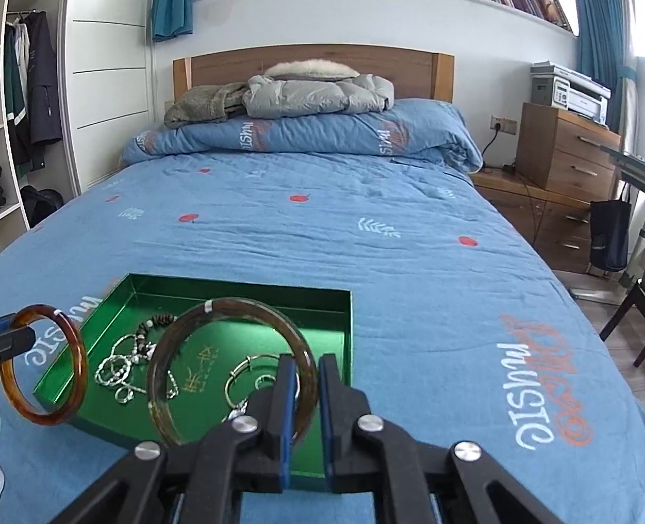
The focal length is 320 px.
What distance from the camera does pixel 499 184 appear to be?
1.297 meters

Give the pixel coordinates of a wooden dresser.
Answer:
[565, 148]

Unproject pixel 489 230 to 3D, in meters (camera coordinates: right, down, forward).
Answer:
(0.372, -0.074, 0.636)

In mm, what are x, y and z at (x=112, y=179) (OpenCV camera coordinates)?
(-809, -335, 1005)

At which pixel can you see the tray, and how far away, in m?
(338, 324), 0.354 m

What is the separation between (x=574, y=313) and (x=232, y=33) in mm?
1937

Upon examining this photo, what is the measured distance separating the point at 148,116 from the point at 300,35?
1.060 metres

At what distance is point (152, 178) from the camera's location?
0.939m

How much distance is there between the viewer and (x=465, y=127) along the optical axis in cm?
126.5

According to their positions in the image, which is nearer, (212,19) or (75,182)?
(75,182)

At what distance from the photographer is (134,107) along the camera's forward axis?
149.0 cm

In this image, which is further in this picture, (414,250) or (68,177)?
(68,177)

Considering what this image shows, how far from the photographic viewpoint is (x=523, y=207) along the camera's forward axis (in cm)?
130.1

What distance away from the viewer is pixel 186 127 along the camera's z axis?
1192 millimetres

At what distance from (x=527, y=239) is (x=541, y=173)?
1.164ft

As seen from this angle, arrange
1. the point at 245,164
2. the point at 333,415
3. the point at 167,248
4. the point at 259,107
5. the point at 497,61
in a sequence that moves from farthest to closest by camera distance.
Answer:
1. the point at 497,61
2. the point at 259,107
3. the point at 245,164
4. the point at 167,248
5. the point at 333,415

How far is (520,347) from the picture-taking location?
0.321 meters

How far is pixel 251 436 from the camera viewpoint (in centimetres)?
6.9

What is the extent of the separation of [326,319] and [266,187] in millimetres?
535

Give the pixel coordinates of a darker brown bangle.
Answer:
[163,360]
